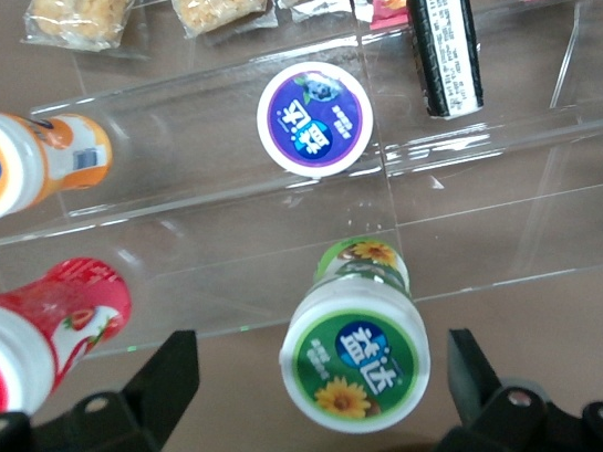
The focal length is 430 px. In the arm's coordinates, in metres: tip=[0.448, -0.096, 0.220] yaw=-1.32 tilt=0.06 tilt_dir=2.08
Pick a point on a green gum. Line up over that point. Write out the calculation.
Green gum: pixel (356, 354)
Where the gripper would land: (326, 333)
Offset right in the picture: about 0.011 m
Offset up in the picture: about -0.007 m
Picture right, in the arm's axes = (cos(yaw), sin(yaw)) = (cos(-1.32), sin(-1.32)) = (0.248, -0.969)
Picture up, in the arm's axes = (-sin(yaw), cos(yaw)) = (0.969, 0.248)
Move = offset right * picture right + offset up * picture up = 0.011 * (0.248, -0.969) + (-0.007) * (0.969, 0.248) = (-0.004, -0.012) m
Target = tip + move = (0.448, -0.096) + (-0.004, -0.012) = (0.444, -0.108) m
Distance to move = sqrt((-0.004)^2 + (-0.012)^2) = 0.013 m
Lined up already (within 0.02 m)? 0.013 < 0.02, so yes
